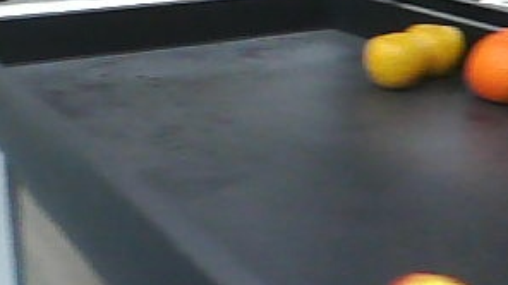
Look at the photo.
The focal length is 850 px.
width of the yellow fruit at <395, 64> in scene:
8.9cm.
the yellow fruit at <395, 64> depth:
117.1cm.
